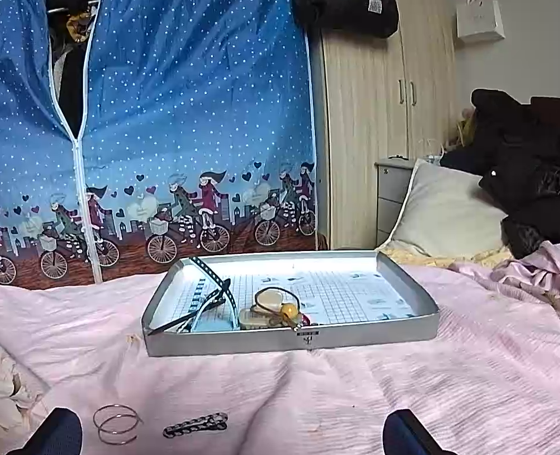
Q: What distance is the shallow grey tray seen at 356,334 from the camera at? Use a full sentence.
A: Along the camera's viewing axis, the shallow grey tray seen at 356,334 is 0.380m out.
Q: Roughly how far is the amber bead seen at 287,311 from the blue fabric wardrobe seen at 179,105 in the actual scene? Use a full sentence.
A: distance from the amber bead seen at 287,311 to the blue fabric wardrobe seen at 179,105 is roughly 0.878m
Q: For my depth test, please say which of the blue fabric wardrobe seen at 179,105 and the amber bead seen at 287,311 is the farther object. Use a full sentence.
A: Given the blue fabric wardrobe seen at 179,105 and the amber bead seen at 287,311, the farther one from the lens is the blue fabric wardrobe.
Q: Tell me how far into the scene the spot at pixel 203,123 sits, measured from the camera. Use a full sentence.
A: The spot at pixel 203,123 lies at roughly 1.076m from the camera.
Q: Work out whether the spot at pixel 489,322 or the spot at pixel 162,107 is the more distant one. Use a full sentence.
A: In this photo, of the spot at pixel 489,322 and the spot at pixel 162,107, the more distant one is the spot at pixel 162,107.
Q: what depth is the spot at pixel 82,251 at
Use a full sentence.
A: The camera is separated from the spot at pixel 82,251 by 1.032m.
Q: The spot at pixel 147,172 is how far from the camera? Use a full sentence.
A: The scene depth at the spot at pixel 147,172 is 1.048m.
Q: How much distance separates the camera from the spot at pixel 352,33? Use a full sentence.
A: The scene depth at the spot at pixel 352,33 is 1.242m.
